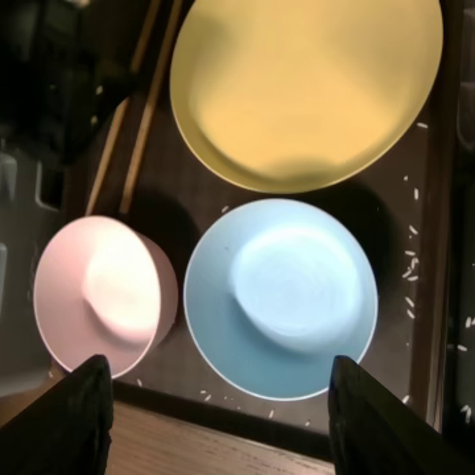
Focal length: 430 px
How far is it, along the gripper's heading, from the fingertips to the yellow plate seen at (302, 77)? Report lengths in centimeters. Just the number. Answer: 24.9
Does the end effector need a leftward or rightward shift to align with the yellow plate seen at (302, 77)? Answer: right
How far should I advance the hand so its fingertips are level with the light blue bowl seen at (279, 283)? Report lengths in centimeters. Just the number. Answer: 18.7
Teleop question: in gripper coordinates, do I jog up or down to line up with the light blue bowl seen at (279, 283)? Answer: down
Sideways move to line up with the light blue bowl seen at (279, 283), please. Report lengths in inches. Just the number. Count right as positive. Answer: 1.7
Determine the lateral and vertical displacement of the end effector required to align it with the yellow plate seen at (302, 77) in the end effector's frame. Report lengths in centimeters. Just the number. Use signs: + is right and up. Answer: 6.0, 4.8
